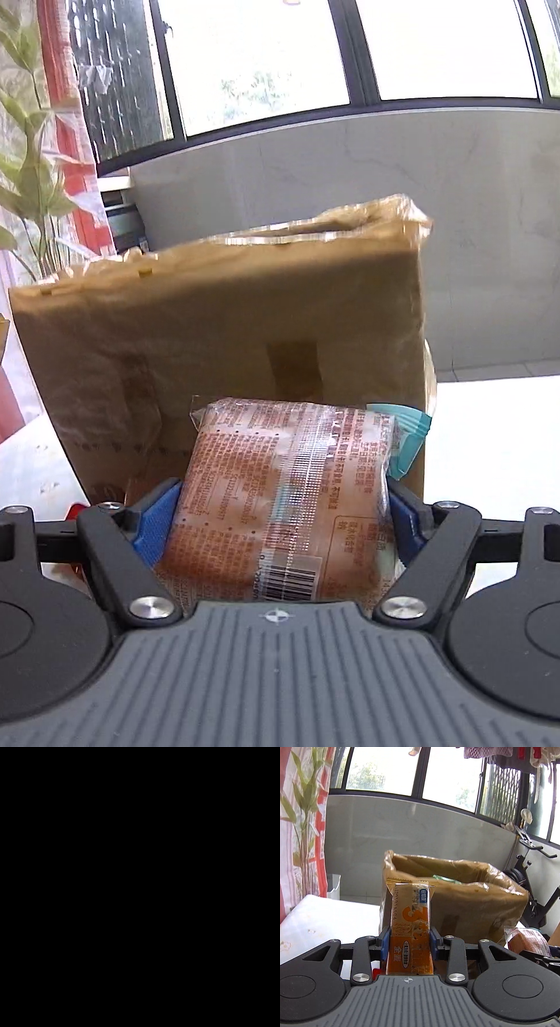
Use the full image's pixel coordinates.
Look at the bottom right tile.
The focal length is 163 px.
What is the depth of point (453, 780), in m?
1.420
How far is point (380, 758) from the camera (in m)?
1.177
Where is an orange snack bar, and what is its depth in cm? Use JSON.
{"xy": [411, 929], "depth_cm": 13.1}
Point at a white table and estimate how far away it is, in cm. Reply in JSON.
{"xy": [314, 929], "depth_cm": 39.7}
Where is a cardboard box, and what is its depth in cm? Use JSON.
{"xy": [455, 901], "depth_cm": 24.8}
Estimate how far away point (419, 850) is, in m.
1.553
